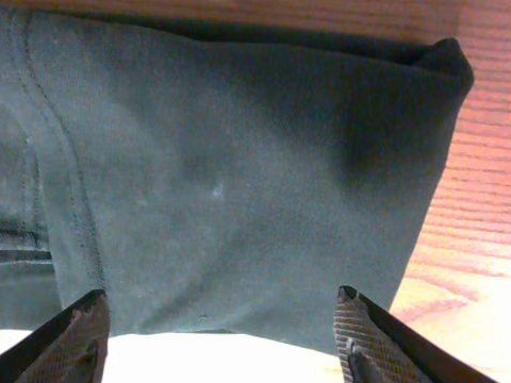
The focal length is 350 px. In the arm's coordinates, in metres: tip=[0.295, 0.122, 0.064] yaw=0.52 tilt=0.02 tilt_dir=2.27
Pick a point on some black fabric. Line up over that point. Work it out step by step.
Black fabric: pixel (207, 173)
Going straight down, the gripper lands at: (220, 199)
Gap right in the image ≈ -0.005 m
Gap up in the image ≈ 0.017 m
Image right, in the arm's axes = (cos(yaw), sin(yaw)) = (cos(0.52), sin(0.52)) = (0.868, 0.497)
Image up, in the arm's axes = (-sin(yaw), cos(yaw)) = (-0.497, 0.868)
Move = gap right · image right + gap up · image up = -0.005 · (0.868, 0.497) + 0.017 · (-0.497, 0.868) = (-0.013, 0.012) m
New position = tip + move = (0.295, 0.122) + (-0.013, 0.012) = (0.282, 0.134) m
Distance to move = √((-0.013)² + 0.012²) = 0.018 m
Lined up before the move (within 0.02 m)? 0.018 < 0.02, so yes
